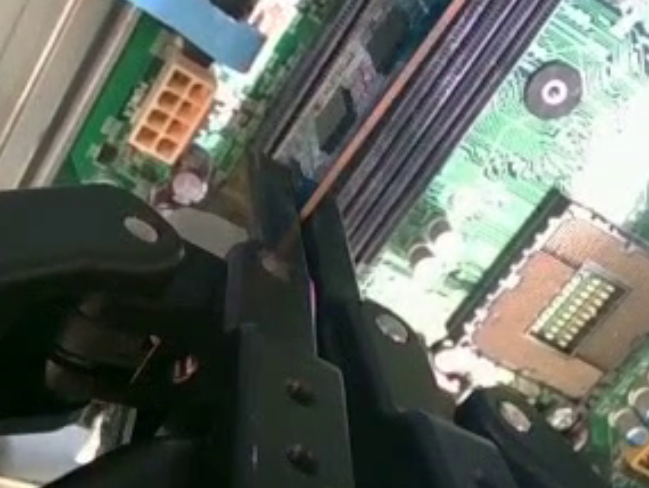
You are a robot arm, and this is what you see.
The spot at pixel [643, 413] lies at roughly 22.4 cm from the camera.
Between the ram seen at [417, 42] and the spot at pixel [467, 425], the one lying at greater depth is the ram seen at [417, 42].
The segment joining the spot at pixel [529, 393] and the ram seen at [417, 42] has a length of 9.4 cm.
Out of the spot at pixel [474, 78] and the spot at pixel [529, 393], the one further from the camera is the spot at pixel [529, 393].
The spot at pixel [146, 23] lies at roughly 17.1 cm from the camera.
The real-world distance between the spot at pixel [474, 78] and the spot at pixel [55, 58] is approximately 8.5 cm.
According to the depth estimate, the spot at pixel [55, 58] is 18.3 cm from the camera.
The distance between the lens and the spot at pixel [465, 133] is 18.8 cm.
